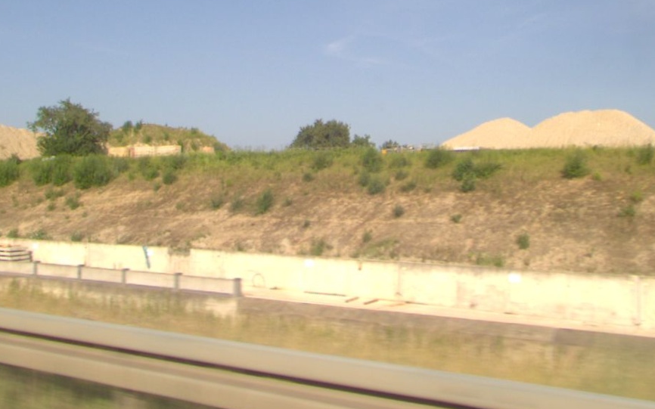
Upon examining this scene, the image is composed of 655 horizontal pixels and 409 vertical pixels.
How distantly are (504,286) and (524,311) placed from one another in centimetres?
123

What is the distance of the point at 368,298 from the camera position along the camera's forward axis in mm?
34190

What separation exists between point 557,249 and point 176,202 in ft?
99.3

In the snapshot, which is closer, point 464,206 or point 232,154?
point 464,206

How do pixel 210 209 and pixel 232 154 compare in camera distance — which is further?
pixel 232 154

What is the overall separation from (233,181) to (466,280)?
30473 mm

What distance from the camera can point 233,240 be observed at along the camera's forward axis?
49.3m

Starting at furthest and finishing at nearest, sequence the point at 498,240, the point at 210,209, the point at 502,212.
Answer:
the point at 210,209 → the point at 502,212 → the point at 498,240

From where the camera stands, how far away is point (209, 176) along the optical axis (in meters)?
61.1

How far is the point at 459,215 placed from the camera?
147 ft

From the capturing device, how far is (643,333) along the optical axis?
27317 millimetres

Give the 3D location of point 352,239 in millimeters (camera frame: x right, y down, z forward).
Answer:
(1536, 2037, 45524)

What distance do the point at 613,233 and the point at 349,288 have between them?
15.0 meters

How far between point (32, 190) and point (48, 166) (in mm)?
2543

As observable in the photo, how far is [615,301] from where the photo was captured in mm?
28705

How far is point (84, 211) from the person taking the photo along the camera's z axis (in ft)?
199

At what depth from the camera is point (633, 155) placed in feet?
153

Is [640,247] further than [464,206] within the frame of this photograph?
No

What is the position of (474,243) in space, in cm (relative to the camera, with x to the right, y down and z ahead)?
(821, 206, 4190)

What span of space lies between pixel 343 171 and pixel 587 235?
2037cm

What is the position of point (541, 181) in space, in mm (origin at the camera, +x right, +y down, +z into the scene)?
(13418, -1457, 46787)

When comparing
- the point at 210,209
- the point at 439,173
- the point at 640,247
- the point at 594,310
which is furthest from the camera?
the point at 210,209

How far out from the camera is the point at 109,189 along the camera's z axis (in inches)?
2528
